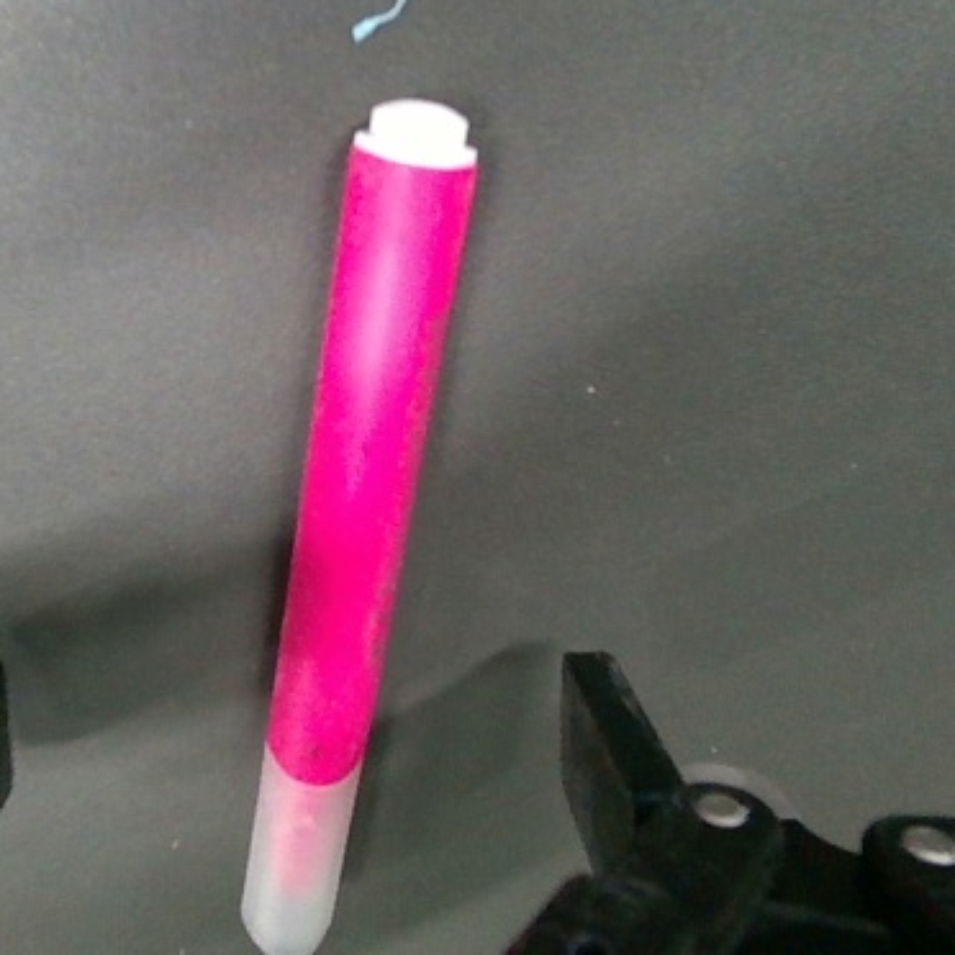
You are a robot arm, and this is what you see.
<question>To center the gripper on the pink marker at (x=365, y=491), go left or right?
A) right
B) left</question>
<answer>A</answer>
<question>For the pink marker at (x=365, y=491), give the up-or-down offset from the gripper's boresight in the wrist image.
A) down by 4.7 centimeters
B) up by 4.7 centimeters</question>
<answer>B</answer>
